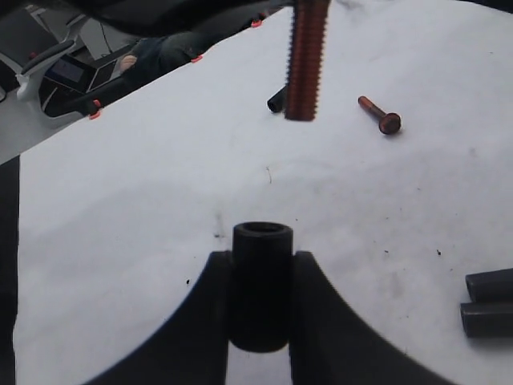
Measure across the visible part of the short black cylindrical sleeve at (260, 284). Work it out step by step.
Real size ≈ 3.6 cm
Edges: (256, 352), (264, 221)
Size in pixels = sqrt((264 - 256)^2 + (352 - 221)^2) = 131 px
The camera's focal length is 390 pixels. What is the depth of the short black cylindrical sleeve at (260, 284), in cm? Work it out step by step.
Depth = focal length * real size / size in pixels = 390 * 3.6 / 131 = 10.7 cm
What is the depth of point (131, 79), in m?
1.517
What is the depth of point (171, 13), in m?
0.130
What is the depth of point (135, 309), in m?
0.303
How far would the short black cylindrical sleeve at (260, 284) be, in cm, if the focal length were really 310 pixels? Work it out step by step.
Depth = focal length * real size / size in pixels = 310 * 3.6 / 131 = 8.5 cm
